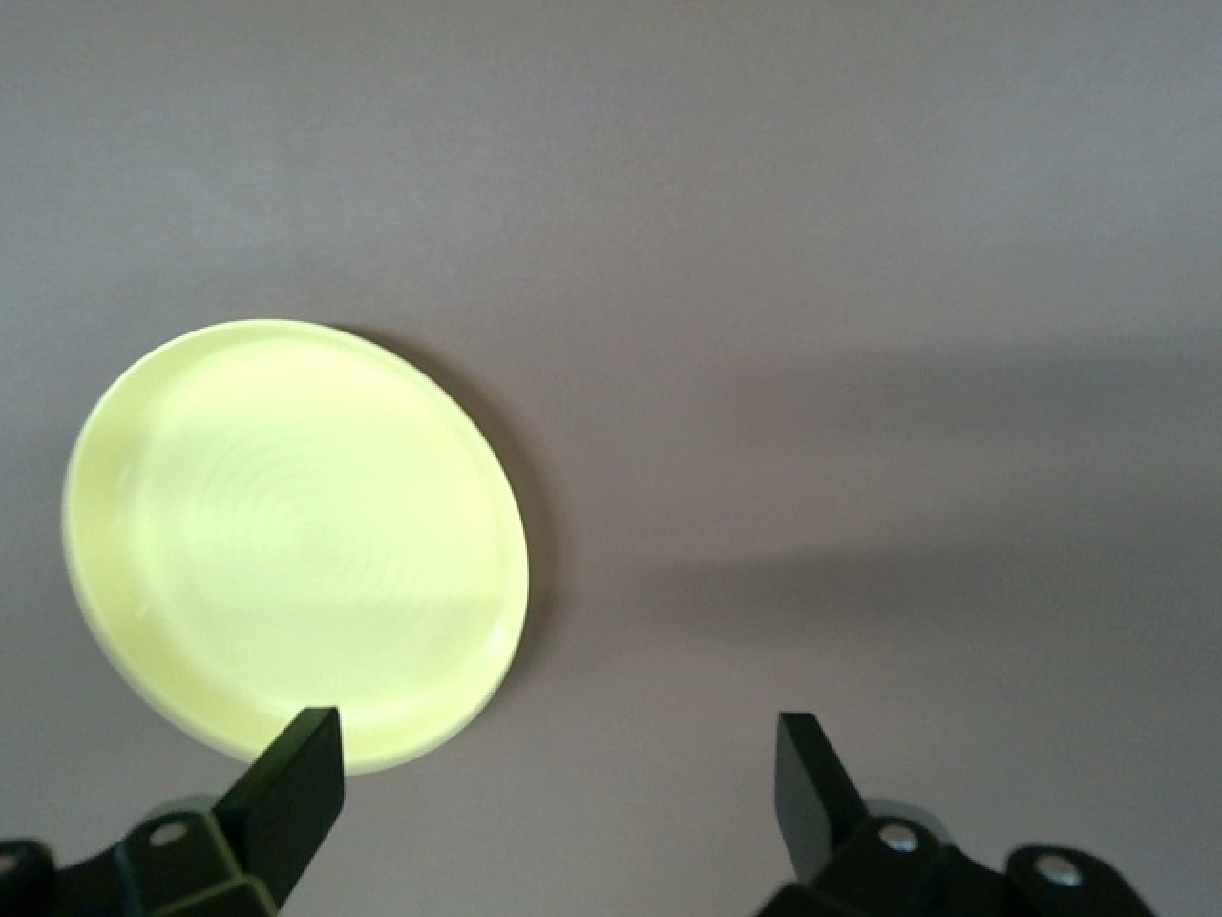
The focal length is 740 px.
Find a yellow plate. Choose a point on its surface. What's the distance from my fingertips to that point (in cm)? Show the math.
Where the fingertips would meet: at (567, 730), depth ≈ 16.4 cm
Yellow plate: at (294, 535), depth ≈ 30.0 cm
Forward = object depth − fingertip depth = 30.0 − 16.4 = 13.6 cm
Right of the fingertips ≈ -12.0 cm
Down from the fingertips ≈ -2.9 cm
Distance = √(forward² + right² + down²) = √(13.6² + (-12.0)² + (-2.9)²) = 18.4 cm
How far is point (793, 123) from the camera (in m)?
0.252
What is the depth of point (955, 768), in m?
0.305
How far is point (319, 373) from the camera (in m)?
0.281
